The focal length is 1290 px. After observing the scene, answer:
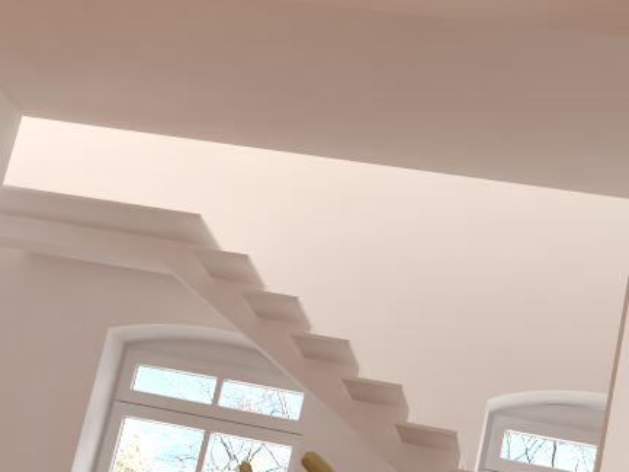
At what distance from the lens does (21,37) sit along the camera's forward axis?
5946mm

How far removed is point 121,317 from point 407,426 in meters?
2.33

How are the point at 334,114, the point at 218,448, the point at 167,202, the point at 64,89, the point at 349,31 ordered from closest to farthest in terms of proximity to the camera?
the point at 349,31, the point at 334,114, the point at 64,89, the point at 167,202, the point at 218,448

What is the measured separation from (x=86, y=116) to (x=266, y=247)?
1.52m

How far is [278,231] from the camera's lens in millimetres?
7743

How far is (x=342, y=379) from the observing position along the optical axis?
623cm

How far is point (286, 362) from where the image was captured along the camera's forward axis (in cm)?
674

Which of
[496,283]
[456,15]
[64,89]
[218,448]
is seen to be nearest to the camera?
[456,15]

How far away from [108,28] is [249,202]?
2.33m

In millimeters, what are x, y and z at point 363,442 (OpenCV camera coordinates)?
(280, 1164, 7210)

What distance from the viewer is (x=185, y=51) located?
5.72 m

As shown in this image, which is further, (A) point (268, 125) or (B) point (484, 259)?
(B) point (484, 259)

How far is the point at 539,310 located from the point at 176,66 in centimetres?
266

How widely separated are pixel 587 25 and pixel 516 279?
352 cm

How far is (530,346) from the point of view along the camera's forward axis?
286 inches

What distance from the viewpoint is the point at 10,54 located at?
20.2ft

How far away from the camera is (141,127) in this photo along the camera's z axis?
6.66 meters

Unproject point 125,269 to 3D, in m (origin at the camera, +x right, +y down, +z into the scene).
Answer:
(-1.15, 0.20, 7.81)

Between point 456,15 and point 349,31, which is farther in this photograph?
point 349,31

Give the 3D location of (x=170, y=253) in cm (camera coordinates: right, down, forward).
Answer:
(-79, 10, 706)

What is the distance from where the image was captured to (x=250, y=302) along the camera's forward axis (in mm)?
6608

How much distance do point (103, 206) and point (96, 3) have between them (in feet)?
5.11
